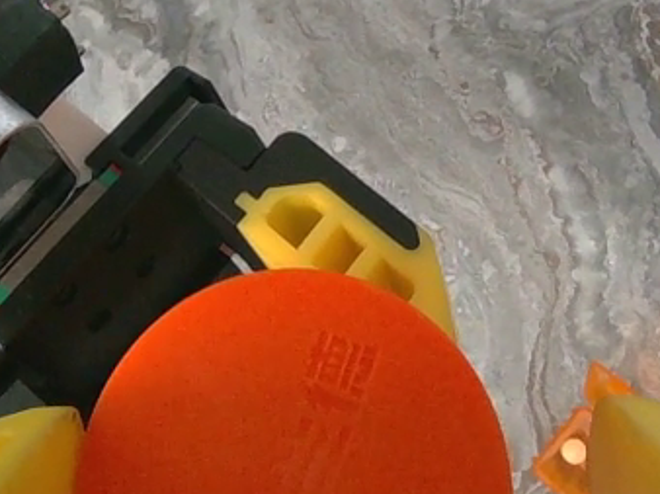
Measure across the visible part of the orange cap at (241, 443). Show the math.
Physical size ≈ 4.6 cm
Edges: (84, 443), (502, 443)
Size in the image = 502 - 84 = 418 px
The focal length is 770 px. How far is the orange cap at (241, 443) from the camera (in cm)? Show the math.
Depth = focal length * physical size / size in the image = 770 * 4.6 / 418 = 8.5 cm
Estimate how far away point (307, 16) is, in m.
0.531
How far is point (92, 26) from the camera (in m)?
0.633
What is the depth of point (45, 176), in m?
0.135
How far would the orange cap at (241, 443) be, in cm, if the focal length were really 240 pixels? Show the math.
Depth = focal length * physical size / size in the image = 240 * 4.6 / 418 = 2.6 cm
